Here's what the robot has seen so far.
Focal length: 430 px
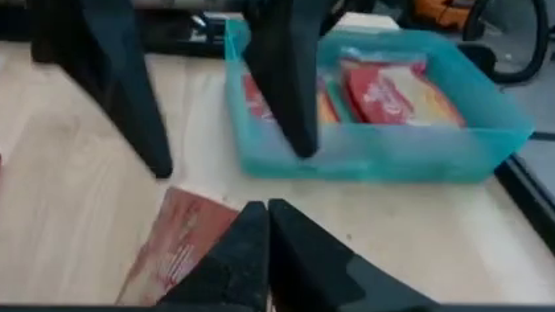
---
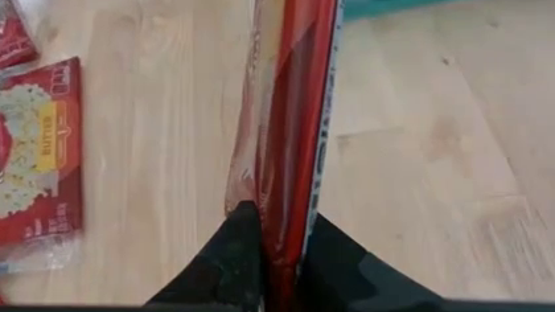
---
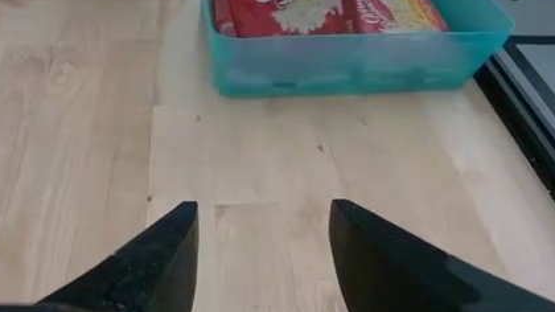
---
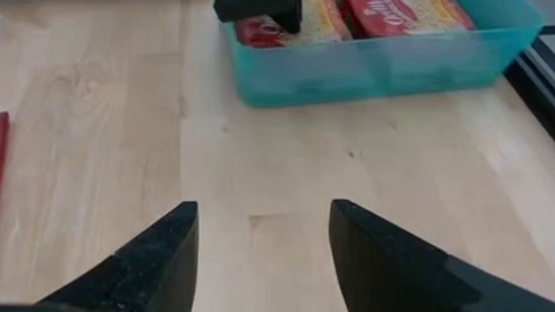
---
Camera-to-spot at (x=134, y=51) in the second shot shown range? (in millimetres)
~343 mm

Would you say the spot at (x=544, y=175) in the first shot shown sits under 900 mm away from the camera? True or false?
false

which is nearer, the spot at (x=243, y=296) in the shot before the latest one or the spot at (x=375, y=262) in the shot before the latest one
the spot at (x=375, y=262) in the shot before the latest one

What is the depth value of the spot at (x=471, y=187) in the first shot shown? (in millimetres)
~417 mm

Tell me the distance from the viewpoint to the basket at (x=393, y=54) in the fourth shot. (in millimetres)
~349 mm

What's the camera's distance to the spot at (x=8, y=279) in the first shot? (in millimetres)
~249 mm

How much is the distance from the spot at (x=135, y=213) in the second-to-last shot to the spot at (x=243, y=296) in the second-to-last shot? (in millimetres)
~91 mm

